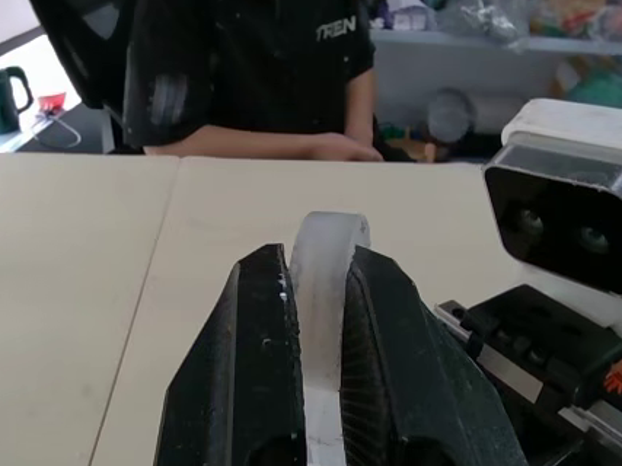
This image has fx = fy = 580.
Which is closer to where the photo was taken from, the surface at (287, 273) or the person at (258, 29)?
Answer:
the surface at (287, 273)
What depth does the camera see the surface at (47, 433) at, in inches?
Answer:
12.7 in
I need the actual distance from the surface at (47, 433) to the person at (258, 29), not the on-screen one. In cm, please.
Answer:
68.8 cm
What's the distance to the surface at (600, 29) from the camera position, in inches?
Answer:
57.3 in
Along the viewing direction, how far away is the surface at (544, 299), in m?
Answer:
0.184 m
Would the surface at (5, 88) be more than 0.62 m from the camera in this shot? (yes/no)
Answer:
yes
